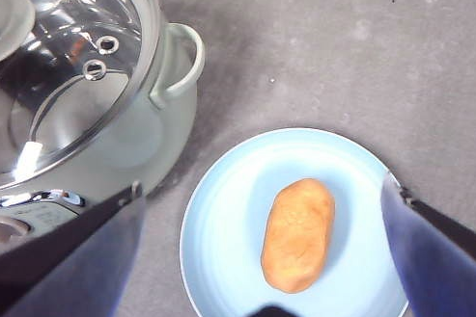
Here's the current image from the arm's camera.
For the potato at (299, 223) to end up at the lid at (24, 112), does it shift right or left?
Answer:
Left.
The light blue plate at (355, 303) doesn't move. Which way, right or left, does the lid at (24, 112) need to travel in the image to reach it?
Answer:
Right.
To reach the lid at (24, 112) in this image, which way should the light blue plate at (355, 303) go vertically?
Answer:
Up.
In the wrist camera image, which vertical direction is the light blue plate at (355, 303) from the potato at (299, 223)? Reply with down or up.
Answer:
Down.
